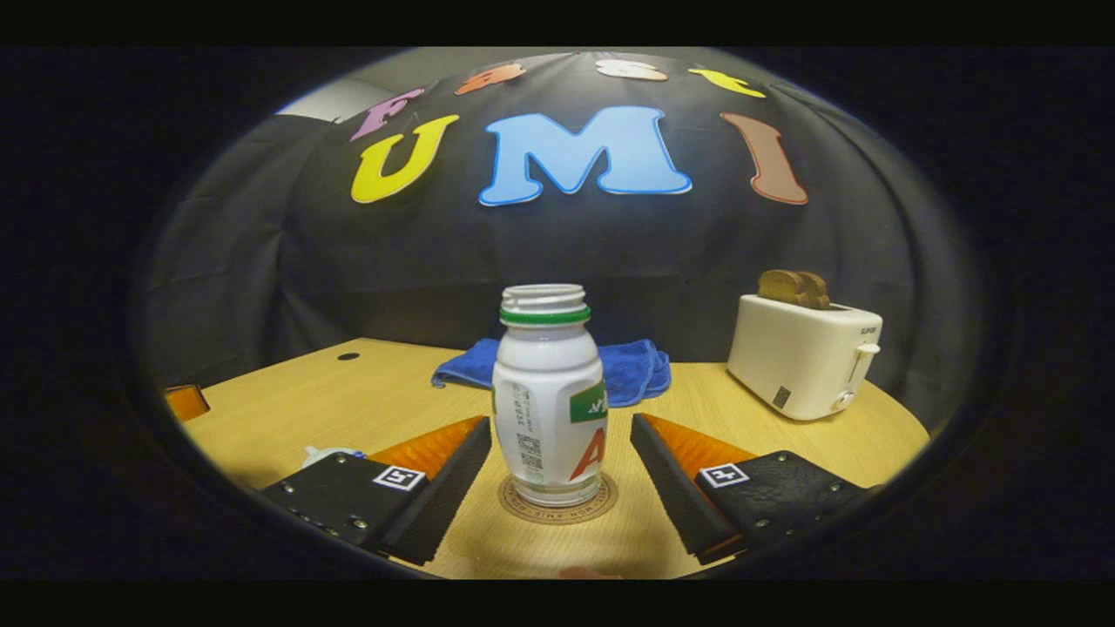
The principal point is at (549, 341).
1. What are the camera-frame x, y, z coordinates of the bottle, in inches? The axes are x right, y down, z forward.
(0.0, 1.1, 4.9)
